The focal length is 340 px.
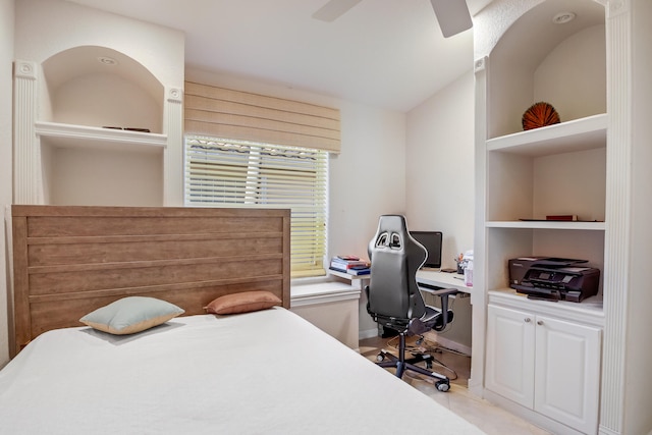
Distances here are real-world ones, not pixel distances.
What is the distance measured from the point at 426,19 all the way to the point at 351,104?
47.3 inches

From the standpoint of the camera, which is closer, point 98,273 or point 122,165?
point 98,273

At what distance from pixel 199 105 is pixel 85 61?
780 millimetres

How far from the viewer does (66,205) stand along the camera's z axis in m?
2.26

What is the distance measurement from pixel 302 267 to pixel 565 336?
2.23 meters

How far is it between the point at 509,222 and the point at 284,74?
2.23m

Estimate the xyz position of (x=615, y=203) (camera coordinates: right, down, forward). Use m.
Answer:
(1.55, -0.08, 1.81)

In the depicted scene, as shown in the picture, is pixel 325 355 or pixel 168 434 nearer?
pixel 168 434

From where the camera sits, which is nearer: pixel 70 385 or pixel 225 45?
pixel 70 385

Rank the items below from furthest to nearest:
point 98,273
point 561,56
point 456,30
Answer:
point 561,56, point 98,273, point 456,30

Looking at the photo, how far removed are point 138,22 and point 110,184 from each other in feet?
3.70

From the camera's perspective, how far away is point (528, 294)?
223 cm

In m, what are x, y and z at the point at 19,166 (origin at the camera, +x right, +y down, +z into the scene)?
(-1.79, -0.30, 1.98)

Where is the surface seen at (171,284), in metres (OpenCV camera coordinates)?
(-1.04, 0.45, 2.29)

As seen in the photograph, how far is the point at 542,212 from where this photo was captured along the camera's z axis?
267 cm

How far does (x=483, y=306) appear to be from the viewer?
247cm

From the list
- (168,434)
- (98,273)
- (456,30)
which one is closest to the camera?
(168,434)

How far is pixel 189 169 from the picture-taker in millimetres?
2914

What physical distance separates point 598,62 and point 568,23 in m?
0.33

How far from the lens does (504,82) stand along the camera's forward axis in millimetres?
2543

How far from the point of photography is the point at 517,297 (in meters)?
2.27

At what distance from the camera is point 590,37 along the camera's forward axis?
7.70 feet

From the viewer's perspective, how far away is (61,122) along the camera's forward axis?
2.30m
